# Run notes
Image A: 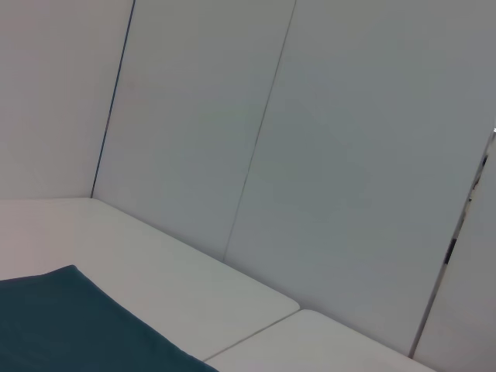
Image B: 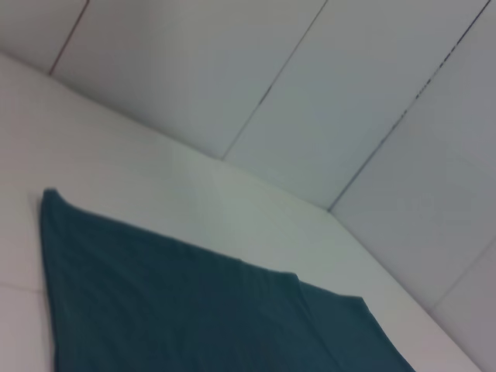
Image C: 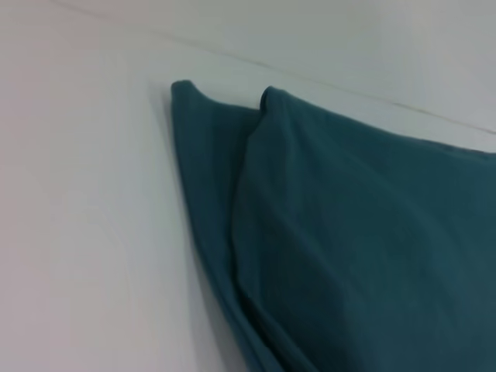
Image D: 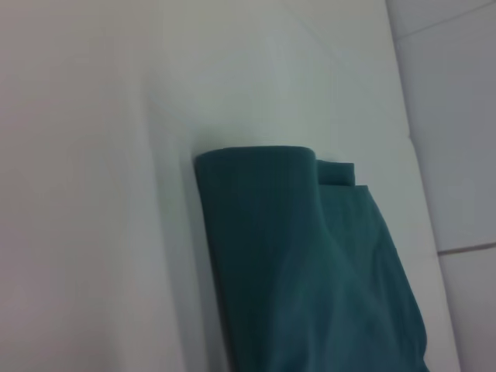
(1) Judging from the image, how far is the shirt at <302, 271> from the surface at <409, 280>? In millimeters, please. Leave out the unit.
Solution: 374
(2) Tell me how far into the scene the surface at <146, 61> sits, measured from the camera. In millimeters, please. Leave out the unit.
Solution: 239
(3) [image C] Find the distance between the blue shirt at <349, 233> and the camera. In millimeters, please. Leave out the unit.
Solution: 285
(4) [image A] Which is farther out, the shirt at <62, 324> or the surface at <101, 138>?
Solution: surface at <101, 138>
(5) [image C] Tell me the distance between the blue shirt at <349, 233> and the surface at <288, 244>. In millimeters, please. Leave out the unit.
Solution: 53
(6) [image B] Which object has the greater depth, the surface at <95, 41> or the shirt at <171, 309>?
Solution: surface at <95, 41>
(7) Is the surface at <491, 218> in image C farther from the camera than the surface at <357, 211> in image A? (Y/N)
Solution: N
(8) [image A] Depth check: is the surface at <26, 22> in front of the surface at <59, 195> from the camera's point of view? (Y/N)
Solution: Y
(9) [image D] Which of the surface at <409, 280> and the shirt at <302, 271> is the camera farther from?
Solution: surface at <409, 280>
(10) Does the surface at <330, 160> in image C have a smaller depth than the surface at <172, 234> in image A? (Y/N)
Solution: Y
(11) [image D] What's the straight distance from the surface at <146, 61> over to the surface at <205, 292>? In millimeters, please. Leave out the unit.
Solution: 119
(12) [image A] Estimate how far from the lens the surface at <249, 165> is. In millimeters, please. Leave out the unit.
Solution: 920
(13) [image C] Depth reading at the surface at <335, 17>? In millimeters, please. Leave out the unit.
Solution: 482
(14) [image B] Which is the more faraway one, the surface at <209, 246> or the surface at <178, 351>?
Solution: surface at <209, 246>
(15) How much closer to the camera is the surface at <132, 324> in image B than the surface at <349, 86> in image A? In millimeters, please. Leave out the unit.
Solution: 430
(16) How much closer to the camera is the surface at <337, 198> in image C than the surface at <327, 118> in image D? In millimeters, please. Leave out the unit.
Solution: 155
